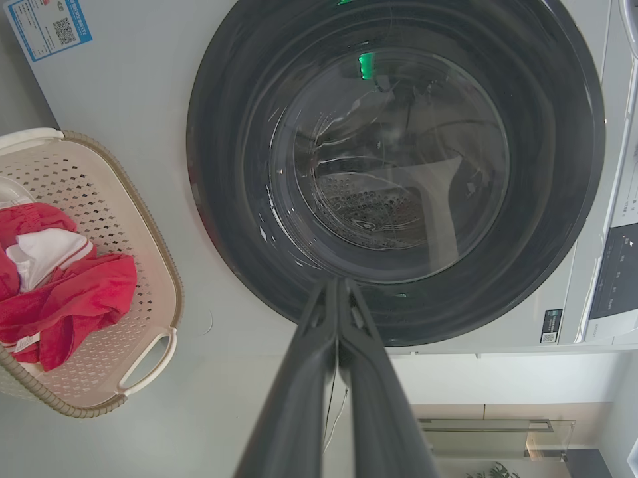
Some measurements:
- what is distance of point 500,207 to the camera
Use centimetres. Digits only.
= 36.7
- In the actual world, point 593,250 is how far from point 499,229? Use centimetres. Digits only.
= 12.2
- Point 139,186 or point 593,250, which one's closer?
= point 593,250
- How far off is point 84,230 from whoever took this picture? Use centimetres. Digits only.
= 42.9
